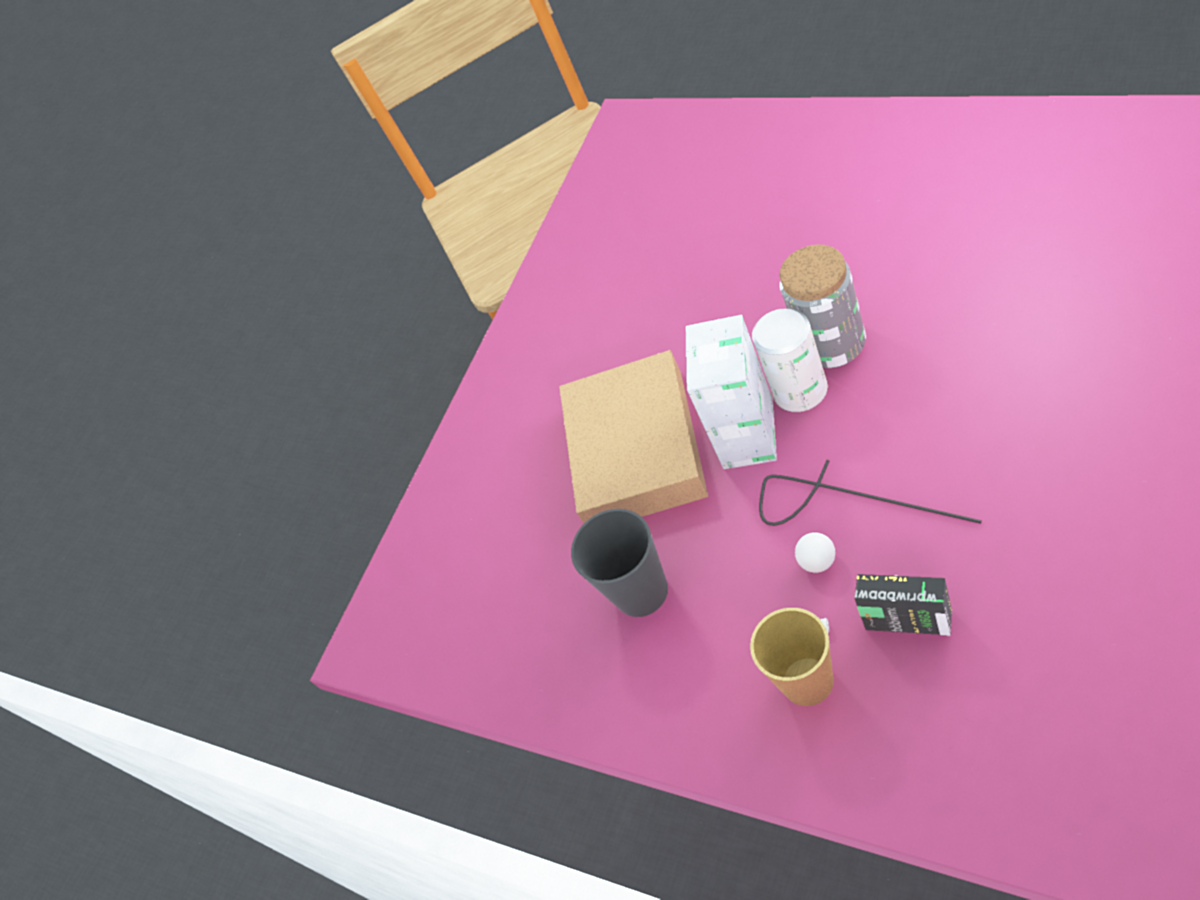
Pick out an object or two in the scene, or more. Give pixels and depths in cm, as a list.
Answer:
- can [790, 359]: 133.1 cm

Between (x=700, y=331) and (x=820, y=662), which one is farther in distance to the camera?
(x=700, y=331)

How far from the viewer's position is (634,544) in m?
1.329

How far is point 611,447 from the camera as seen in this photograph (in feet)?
4.659

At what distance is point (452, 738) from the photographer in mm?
2316

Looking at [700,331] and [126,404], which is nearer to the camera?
[700,331]

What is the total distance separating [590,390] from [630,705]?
1.347 ft

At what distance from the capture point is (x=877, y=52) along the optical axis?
118.67 inches

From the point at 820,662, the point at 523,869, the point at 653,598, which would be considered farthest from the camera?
the point at 653,598

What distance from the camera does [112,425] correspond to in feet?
10.510

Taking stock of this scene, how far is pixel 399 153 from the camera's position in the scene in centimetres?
243.6

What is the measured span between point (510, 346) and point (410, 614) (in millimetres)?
413

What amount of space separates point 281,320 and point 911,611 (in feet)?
7.915

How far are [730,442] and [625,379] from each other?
18.2 centimetres

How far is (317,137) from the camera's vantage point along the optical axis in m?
3.651

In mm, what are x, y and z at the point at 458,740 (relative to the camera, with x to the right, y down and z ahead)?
(-278, 570, 2310)

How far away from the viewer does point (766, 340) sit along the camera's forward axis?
1.335 meters

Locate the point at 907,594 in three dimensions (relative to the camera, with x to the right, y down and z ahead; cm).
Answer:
(30.3, 14.2, 115.9)
